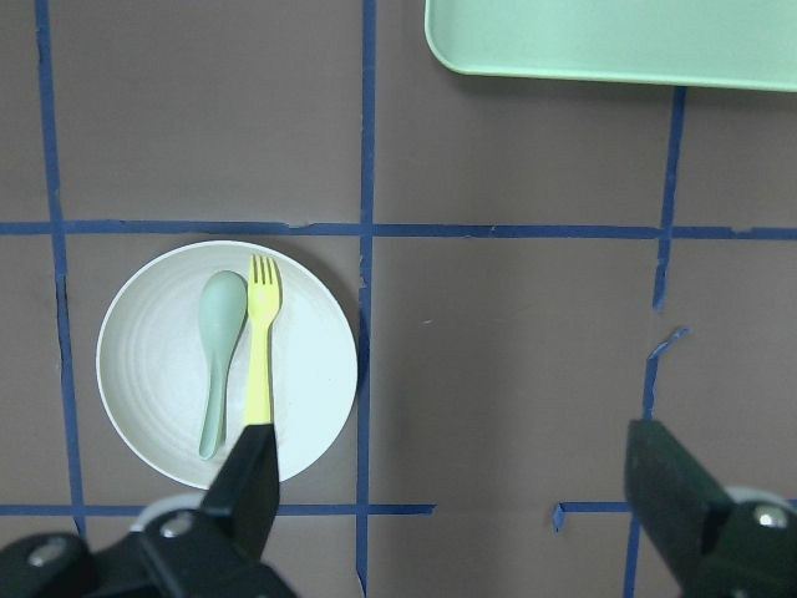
the grey-green spoon at pixel 222,302 ahead of fingertips along the approach axis ... 27.9cm
the fork at pixel 264,293 offset from the gripper tips along pointing direction ... 28.2cm
jaw tip to the round white plate at pixel 151,358 distance ... 36.7cm
